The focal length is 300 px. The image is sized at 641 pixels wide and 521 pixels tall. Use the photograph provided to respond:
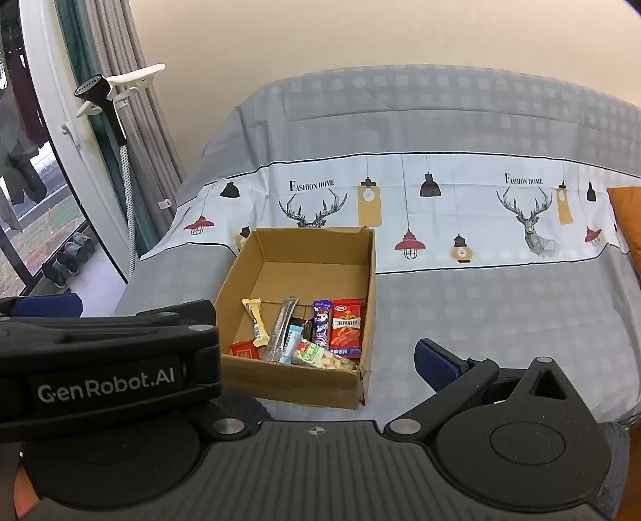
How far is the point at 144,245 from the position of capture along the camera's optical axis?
3.317 ft

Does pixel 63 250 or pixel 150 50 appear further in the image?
pixel 63 250

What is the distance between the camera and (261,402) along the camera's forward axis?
0.510 m

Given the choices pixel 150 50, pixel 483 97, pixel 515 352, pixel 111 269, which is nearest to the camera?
pixel 515 352

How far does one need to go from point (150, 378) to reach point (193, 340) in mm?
17

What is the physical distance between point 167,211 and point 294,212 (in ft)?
1.697

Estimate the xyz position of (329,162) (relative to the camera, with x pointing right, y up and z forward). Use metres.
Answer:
(0.030, 0.293, 0.784)

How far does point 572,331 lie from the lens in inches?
18.71

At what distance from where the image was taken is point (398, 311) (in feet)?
2.045

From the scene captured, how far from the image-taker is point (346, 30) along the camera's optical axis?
71.4 cm

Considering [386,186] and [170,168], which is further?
[170,168]

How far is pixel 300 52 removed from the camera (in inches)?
30.91

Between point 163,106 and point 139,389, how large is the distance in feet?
4.231

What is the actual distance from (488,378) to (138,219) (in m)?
1.141

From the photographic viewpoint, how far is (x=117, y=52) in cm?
67.9

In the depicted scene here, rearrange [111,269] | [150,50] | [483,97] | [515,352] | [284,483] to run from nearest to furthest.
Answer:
[284,483], [515,352], [483,97], [150,50], [111,269]

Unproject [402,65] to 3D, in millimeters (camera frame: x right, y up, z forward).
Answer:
(236, 579, 686)

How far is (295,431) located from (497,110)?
0.928 meters

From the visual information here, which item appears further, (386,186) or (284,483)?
(386,186)

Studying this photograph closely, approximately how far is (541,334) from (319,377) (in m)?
0.475

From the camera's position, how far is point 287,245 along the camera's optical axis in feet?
2.290

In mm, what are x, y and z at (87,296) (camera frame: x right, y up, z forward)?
(-1642, -189, 1669)

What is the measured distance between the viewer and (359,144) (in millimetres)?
766
